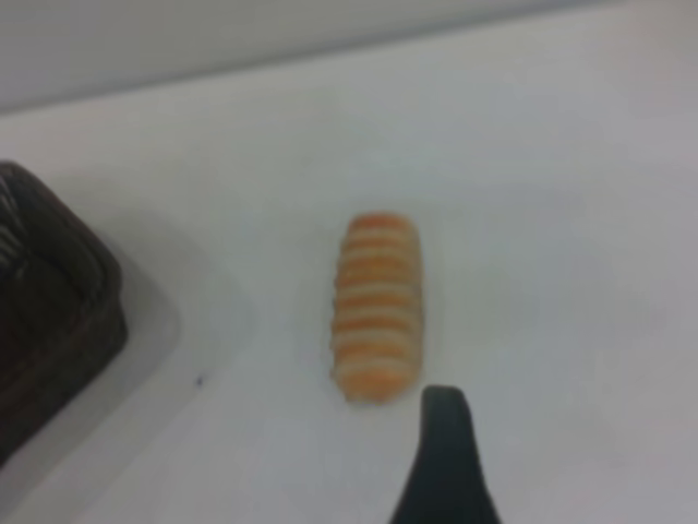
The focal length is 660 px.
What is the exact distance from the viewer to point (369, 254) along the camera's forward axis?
0.471m

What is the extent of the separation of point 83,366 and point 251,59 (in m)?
0.348

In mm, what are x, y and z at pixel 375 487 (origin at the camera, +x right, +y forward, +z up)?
(21, 427, -141)

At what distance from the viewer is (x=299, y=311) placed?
0.508m

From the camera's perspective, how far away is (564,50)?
58.2 centimetres

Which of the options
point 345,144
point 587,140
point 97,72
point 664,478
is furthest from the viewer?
point 97,72

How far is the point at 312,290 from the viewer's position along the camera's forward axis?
0.515 metres

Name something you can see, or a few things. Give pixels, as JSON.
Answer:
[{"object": "basket", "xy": [56, 317]}]

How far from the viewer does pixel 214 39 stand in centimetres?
64.4

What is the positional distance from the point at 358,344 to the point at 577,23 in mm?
369

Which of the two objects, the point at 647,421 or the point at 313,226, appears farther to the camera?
the point at 313,226

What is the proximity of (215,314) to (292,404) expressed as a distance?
0.340 feet

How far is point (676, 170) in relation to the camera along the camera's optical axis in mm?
497

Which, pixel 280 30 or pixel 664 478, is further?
pixel 280 30

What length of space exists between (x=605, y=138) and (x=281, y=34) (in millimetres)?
314

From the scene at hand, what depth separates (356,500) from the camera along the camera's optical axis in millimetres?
426

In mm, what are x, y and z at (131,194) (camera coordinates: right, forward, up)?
(-194, 611, 67)

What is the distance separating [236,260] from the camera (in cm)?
54.7
